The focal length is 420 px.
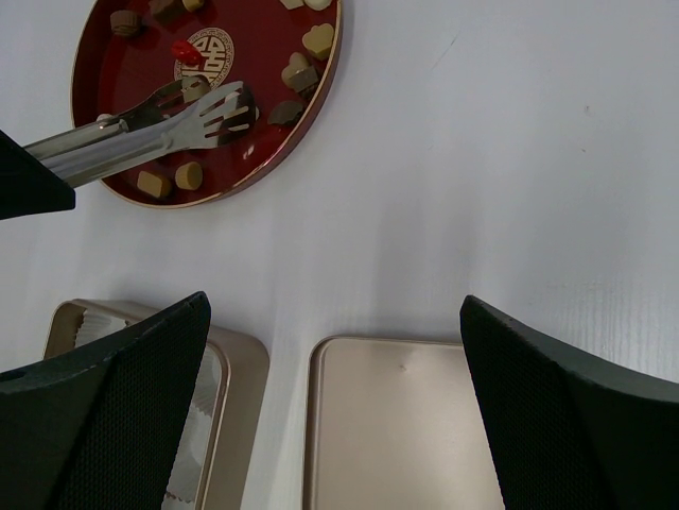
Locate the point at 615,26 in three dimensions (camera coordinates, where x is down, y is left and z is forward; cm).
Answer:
(-15.3, -18.4, 27.6)

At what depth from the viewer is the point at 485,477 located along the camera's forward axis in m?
0.267

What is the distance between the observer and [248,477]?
0.327 m

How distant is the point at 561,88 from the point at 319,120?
181 mm

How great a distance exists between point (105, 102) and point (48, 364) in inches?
17.39

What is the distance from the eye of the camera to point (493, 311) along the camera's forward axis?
124mm

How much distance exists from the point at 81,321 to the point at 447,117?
0.358 meters

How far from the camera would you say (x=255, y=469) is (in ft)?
1.073

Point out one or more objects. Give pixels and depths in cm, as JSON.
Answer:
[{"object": "chocolate", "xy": [302, 74], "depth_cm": 33.4}]

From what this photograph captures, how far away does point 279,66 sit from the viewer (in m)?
0.364

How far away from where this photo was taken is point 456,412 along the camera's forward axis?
278 millimetres

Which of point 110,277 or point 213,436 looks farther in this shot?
point 110,277

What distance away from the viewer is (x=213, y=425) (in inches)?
10.89

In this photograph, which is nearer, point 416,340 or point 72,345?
point 416,340

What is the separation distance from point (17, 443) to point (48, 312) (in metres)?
0.455

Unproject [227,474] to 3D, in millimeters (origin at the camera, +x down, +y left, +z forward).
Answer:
(159, 82, 298)

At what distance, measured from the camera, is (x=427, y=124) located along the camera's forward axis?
0.314 meters

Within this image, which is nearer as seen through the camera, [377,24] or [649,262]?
[649,262]
